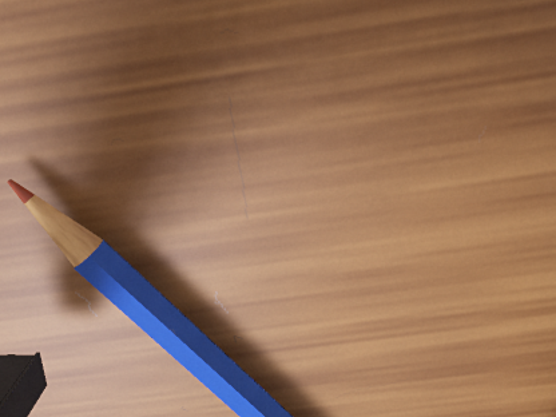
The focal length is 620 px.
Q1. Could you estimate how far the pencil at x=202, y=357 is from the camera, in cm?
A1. 11.0 centimetres

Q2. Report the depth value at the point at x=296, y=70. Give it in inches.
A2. 3.7 inches

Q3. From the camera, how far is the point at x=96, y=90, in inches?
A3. 3.9 inches

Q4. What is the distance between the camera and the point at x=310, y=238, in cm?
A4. 10.6 centimetres

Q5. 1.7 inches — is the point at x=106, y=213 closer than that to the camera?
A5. no

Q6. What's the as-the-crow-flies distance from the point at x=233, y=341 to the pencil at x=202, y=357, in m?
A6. 0.008 metres

